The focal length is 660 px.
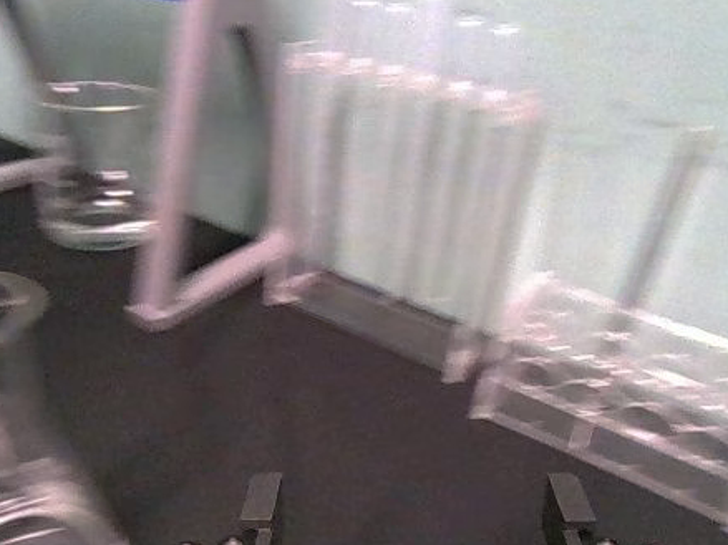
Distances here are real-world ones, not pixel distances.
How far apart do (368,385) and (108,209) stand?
26.5cm

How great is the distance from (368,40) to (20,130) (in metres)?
0.499

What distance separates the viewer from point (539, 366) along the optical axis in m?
0.431

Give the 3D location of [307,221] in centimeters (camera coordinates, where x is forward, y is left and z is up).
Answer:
(48.7, 4.1, 3.8)

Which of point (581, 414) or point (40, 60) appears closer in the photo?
point (581, 414)

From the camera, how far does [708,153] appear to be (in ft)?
1.198

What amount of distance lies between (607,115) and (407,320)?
0.643 ft

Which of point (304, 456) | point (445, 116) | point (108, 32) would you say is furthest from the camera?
point (108, 32)

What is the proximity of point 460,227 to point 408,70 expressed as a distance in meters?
0.123

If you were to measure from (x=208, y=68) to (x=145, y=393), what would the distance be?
0.200 metres

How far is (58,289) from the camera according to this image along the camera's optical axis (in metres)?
0.475

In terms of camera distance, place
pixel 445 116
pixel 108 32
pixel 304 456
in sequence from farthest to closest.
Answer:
pixel 108 32 > pixel 445 116 > pixel 304 456

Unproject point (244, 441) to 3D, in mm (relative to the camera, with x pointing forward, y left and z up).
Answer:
(361, 66, -94)

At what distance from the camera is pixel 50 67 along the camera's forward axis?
67.0 centimetres

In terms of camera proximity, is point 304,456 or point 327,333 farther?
point 327,333

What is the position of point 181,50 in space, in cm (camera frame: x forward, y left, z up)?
(39.8, 10.9, 13.4)

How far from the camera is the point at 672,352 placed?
40.8 centimetres

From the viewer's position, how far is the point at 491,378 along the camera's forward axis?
1.265 feet

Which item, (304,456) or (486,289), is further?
(486,289)

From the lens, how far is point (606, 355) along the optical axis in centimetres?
42.5

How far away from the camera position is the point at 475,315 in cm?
48.6

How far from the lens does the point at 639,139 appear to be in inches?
15.09

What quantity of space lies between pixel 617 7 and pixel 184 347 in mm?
335
